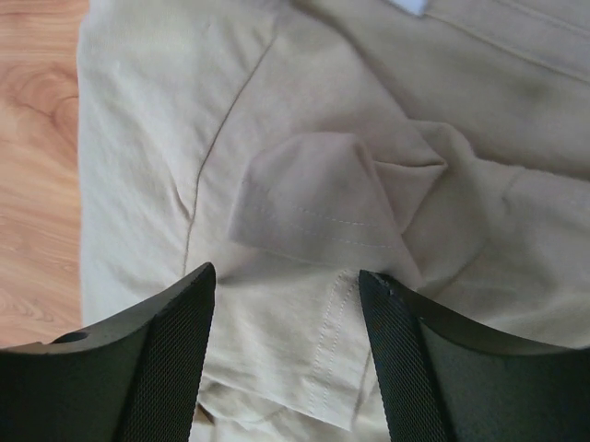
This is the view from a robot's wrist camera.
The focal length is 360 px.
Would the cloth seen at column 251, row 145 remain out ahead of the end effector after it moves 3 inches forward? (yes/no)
No

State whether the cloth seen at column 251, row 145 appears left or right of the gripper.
Left!

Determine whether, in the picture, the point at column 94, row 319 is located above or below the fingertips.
Below

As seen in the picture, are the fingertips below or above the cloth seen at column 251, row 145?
Below

